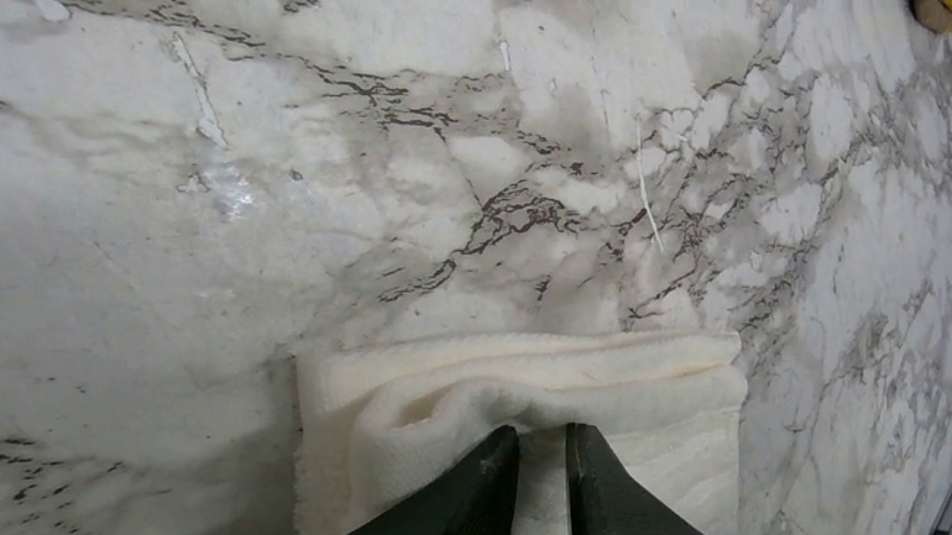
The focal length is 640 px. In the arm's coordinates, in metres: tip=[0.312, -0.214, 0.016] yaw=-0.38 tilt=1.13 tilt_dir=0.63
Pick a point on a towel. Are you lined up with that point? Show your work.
Towel: pixel (404, 402)
Where the gripper would land if it went straight down: (536, 437)
Error right in the image ≈ -0.034 m
Error up in the image ≈ 0.010 m
Image right, in the arm's axes = (cos(yaw), sin(yaw)) = (cos(-0.38), sin(-0.38)) = (0.929, -0.371)
Image up, in the arm's axes = (-sin(yaw), cos(yaw)) = (0.371, 0.929)
Move = error right * image right + error up * image up = -0.034 * (0.929, -0.371) + 0.010 * (0.371, 0.929) = (-0.028, 0.022) m
Target = tip + move = (0.312, -0.214) + (-0.028, 0.022) = (0.284, -0.192) m
Distance to move = sqrt((-0.028)^2 + 0.022^2) = 0.036 m
Lined up (within 0.02 m)? 0.036 >= 0.02, so no
